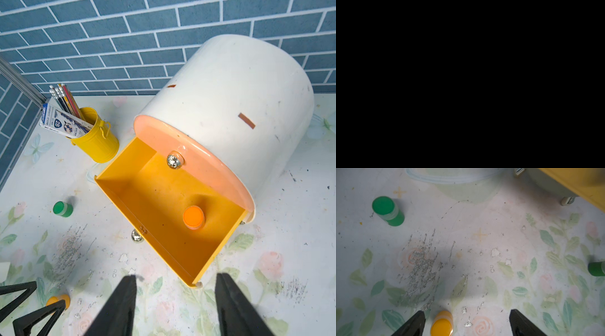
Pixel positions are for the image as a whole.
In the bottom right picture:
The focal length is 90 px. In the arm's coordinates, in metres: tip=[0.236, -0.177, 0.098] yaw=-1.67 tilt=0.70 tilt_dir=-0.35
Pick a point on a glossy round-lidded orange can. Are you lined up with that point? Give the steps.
Glossy round-lidded orange can: pixel (442, 323)
Where the gripper would land, going straight down: (458, 296)
Offset right in the image ≈ -0.025 m
Offset up in the image ≈ -0.028 m
Image right, in the arm's axes = (cos(yaw), sin(yaw)) = (cos(-1.67), sin(-1.67)) = (-0.099, -0.995)
Image up, in the arm's axes = (-sin(yaw), cos(yaw)) = (0.995, -0.099)
Move = offset right * image right + offset up * image up = -0.025 * (-0.099, -0.995) + (-0.028) * (0.995, -0.099) = (-0.025, 0.028) m
New position = tip + move = (0.236, -0.177) + (-0.025, 0.028) = (0.211, -0.149) m
Length of the move = sqrt((-0.025)^2 + 0.028^2) = 0.038 m
Lined up (within 0.02 m)? 0.038 >= 0.02, so no
